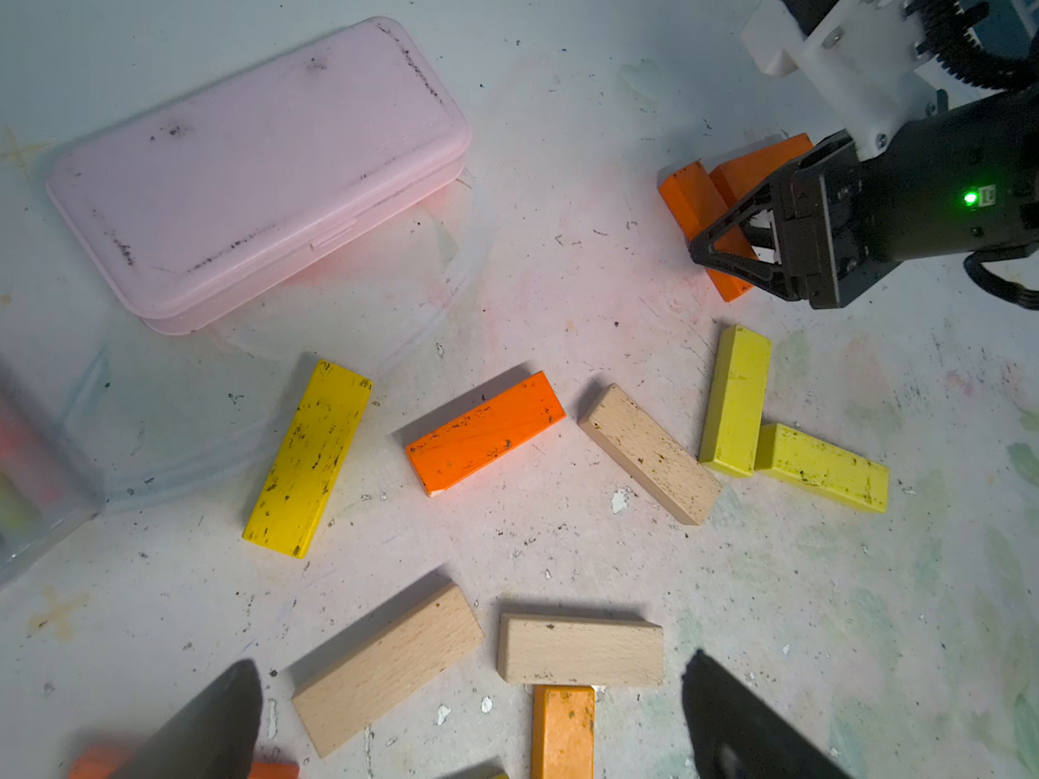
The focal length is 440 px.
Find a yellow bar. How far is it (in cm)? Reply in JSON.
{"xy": [305, 457], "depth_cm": 21.4}
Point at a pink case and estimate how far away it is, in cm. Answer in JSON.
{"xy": [260, 168], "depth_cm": 21.5}
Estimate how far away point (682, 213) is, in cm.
29.4
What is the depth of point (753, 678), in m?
0.261
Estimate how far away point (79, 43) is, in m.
0.236
